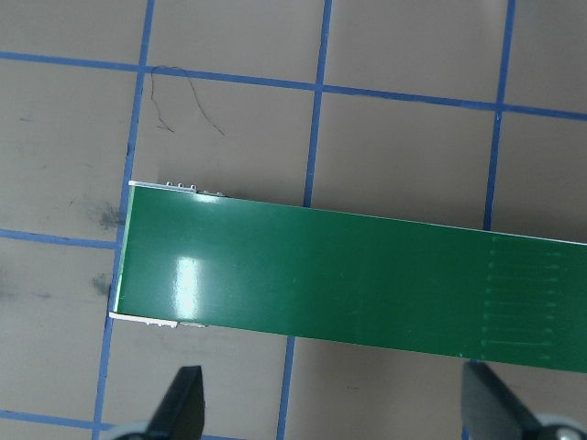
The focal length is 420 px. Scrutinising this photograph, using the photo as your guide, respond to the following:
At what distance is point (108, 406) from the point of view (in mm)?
557

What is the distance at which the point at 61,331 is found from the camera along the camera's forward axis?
1.843 ft

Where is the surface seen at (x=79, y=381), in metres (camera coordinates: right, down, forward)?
(-0.290, 0.218, 0.559)

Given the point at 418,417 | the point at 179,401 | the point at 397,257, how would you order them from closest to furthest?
the point at 179,401, the point at 397,257, the point at 418,417

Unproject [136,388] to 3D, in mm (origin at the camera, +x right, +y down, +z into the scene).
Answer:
(-215, 226, 559)

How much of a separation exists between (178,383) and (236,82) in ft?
1.664

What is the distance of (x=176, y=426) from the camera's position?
11.2 centimetres

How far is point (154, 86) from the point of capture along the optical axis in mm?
577

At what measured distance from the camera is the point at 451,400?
0.558 metres

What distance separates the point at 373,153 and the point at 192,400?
485mm

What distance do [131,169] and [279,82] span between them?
0.231m

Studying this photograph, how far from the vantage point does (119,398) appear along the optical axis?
558 mm

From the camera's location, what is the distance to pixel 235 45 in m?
0.579

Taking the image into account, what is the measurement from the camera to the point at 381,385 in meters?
0.559

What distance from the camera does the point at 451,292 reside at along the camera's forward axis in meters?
0.495

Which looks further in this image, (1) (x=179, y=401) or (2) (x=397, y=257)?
(2) (x=397, y=257)

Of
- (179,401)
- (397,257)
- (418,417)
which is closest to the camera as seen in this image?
(179,401)

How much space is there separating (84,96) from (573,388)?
764mm

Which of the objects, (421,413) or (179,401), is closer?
(179,401)

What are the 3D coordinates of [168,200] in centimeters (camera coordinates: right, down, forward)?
(-15.4, -2.0, 50.1)

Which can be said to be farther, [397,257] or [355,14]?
[355,14]

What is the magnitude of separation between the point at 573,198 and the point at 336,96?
0.349 meters

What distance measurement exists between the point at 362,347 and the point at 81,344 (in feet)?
1.224
